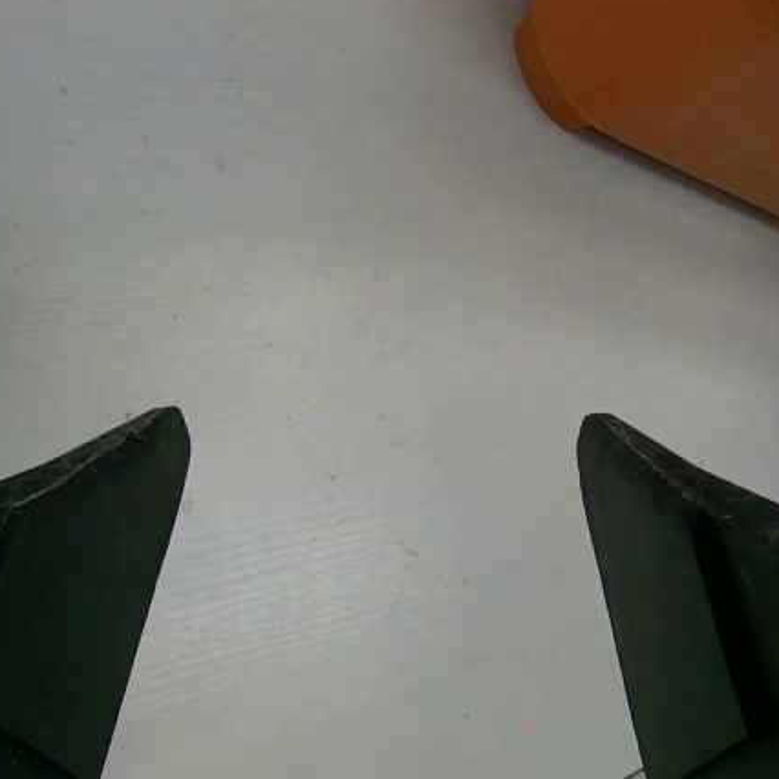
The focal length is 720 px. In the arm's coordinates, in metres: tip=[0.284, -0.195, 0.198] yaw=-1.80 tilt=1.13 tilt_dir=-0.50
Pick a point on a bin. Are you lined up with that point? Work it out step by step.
Bin: pixel (693, 85)
Going straight down, the gripper lands at: (185, 451)
Error right in the picture ≈ 0.202 m
Error up in the picture ≈ 0.172 m
Picture right, in the arm's axes = (cos(yaw), sin(yaw)) = (cos(-1.80), sin(-1.80)) = (-0.227, -0.974)
Picture up, in the arm's axes = (-sin(yaw), cos(yaw)) = (0.974, -0.227)
Move = error right × picture right + error up × picture up = 0.202 × (-0.227, -0.974) + 0.172 × (0.974, -0.227) = (0.122, -0.236) m
New position = tip + move = (0.284, -0.195) + (0.122, -0.236) = (0.406, -0.431) m
Distance to move = √(0.122² + (-0.236)²) = 0.266 m
Lined up (within 0.02 m)? 0.266 ≥ 0.02, so no
